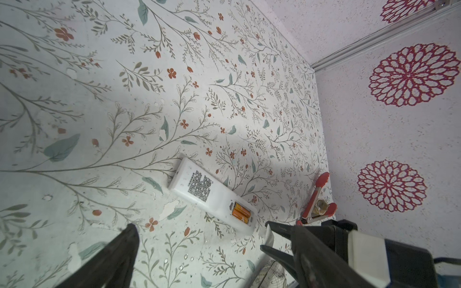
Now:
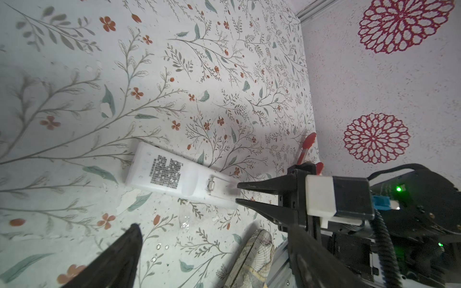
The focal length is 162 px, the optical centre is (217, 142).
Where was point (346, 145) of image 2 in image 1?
[360, 189]
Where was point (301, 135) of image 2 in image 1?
[314, 173]
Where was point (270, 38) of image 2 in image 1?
[288, 85]
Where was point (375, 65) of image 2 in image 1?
[386, 115]
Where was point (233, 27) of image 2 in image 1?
[258, 76]
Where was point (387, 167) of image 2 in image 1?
[405, 216]
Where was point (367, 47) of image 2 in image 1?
[378, 98]
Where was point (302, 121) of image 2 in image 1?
[315, 160]
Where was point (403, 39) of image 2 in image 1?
[411, 96]
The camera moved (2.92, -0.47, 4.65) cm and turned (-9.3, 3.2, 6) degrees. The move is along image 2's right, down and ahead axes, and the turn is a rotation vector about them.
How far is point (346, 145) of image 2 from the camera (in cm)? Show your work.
Match in image 1: (360, 189)
Lens distortion: small
Corrected for the turn = (360, 189) rotated by (9.3, -3.2, -6) degrees = (344, 147)
Shift in x = 344 - 346 = -2 px, too small to triangulate
Estimated depth: about 63.7 cm
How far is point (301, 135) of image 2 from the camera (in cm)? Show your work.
Match in image 1: (314, 173)
Lens distortion: small
Corrected for the turn = (314, 173) rotated by (9.3, -3.2, -6) degrees = (302, 136)
Shift in x = 302 - 301 = 1 px, too small to triangulate
Estimated depth: about 55.5 cm
